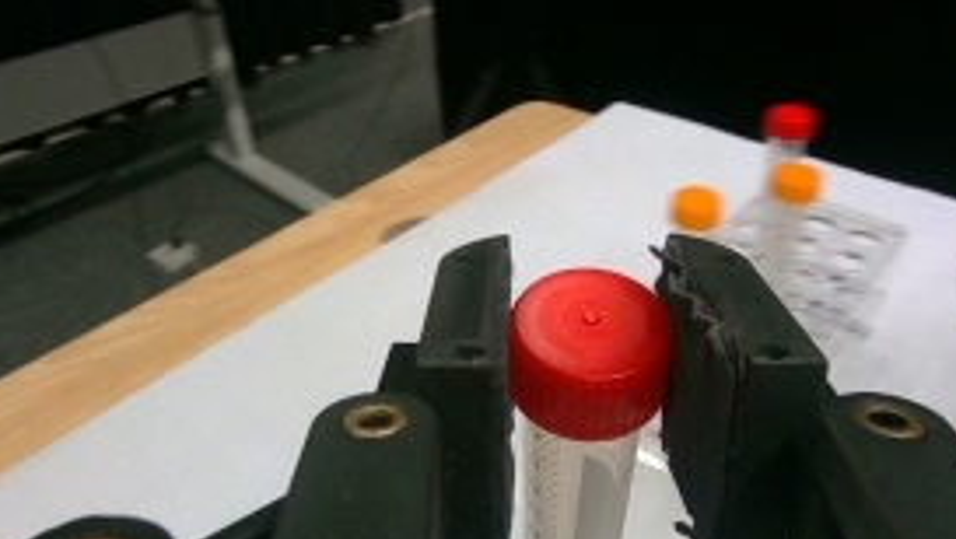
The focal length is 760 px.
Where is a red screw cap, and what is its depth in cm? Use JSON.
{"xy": [590, 320], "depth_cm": 9.0}
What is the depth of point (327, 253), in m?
0.542
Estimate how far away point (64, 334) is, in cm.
141.0
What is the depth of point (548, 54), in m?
1.514
